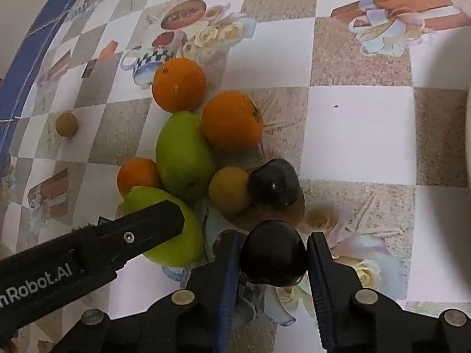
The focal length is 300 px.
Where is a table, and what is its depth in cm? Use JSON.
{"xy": [364, 103], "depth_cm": 17.0}
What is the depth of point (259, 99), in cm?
19.6
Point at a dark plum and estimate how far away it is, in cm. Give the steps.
Location: (274, 252)
Endpoints: (270, 285), (279, 220)
Size in pixels = √((279 − 270)² + (285 − 220)²) = 66 px
Physical size ≈ 2.7 cm
Distance from the camera = focal length × physical size / size in pixels = 300 × 2.7 / 66 = 12.3 cm
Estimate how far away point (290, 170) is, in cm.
15.6
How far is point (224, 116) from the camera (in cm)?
16.1
